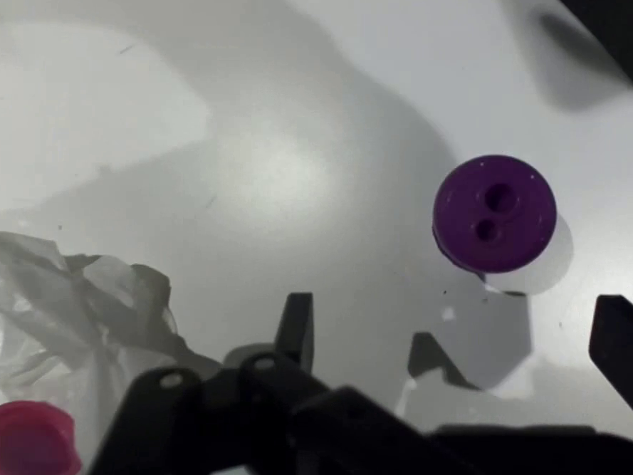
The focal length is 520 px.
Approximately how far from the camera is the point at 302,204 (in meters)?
0.265

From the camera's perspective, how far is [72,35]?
0.975ft

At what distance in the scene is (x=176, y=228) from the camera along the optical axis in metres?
0.280

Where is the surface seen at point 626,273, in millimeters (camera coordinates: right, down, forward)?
(142, 16, 229)

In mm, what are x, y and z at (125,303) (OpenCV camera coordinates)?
(-91, 32, 259)

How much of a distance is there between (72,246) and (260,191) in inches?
4.30

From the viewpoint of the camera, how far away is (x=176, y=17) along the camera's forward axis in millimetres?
284

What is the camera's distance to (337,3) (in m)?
0.264

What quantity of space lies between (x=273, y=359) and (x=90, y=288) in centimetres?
16.3

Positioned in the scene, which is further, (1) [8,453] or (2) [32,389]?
(2) [32,389]

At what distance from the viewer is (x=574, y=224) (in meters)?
0.235

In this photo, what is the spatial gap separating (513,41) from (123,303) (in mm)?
225

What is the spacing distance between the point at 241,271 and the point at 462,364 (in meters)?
0.119

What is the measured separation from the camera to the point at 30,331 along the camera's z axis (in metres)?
0.230

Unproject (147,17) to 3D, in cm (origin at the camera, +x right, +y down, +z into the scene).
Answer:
(-9.0, -11.8, 28.8)

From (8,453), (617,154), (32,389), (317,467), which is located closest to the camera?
(317,467)

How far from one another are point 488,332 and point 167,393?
0.177m

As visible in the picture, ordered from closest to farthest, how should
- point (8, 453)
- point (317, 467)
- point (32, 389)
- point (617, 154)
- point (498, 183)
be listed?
point (317, 467), point (498, 183), point (617, 154), point (8, 453), point (32, 389)

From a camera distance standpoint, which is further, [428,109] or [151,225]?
[151,225]

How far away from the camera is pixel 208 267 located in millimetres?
275

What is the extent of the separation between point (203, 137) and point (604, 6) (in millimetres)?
1018

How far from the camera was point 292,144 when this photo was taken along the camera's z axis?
0.267 meters
